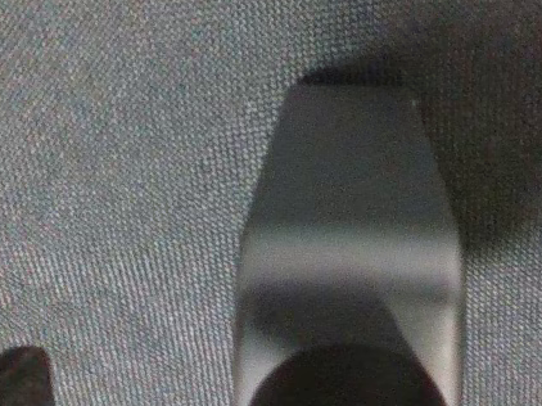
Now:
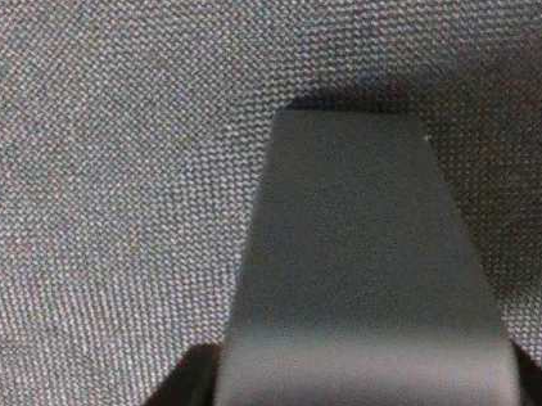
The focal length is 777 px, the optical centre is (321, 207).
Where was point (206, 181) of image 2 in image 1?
[230, 153]
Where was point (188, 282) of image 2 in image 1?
[218, 243]
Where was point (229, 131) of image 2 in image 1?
[249, 108]
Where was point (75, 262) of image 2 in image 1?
[121, 230]
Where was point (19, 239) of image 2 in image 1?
[73, 211]
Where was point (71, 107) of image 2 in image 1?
[113, 93]
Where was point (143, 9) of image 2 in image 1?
[172, 5]
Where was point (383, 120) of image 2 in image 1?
[379, 90]
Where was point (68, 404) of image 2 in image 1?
[117, 358]
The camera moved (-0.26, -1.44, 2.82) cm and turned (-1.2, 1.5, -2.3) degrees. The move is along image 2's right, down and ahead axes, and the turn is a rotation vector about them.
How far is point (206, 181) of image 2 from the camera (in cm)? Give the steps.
In image 1: (230, 153)
Lens distortion: small
With the camera's turn undone = (230, 153) rotated by (1.2, -1.5, 2.3) degrees = (212, 132)
Disparity in y = 132 - 181 = -49 px
Pixels from centre = 132 - 207 = -75 px
Depth = (focal length * move down - pixels from centre * move ahead) / disparity = (777 * (-1.44) - (-75) * 2.82) / (-49) = (-1118.88 - (-211.5)) / (-49) = -907.38 / (-49) = 18.5 cm
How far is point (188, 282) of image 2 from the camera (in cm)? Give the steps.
In image 1: (218, 243)
Lens distortion: small
With the camera's turn undone = (218, 243) rotated by (1.2, -1.5, 2.3) degrees = (196, 222)
Disparity in y = 222 - 282 = -60 px
Pixels from centre = 222 - 207 = 15 px
Depth = (focal length * move down - pixels from centre * move ahead) / disparity = (777 * (-1.44) - 15 * 2.82) / (-60) = (-1118.88 - 42.3) / (-60) = -1161.18 / (-60) = 19.4 cm
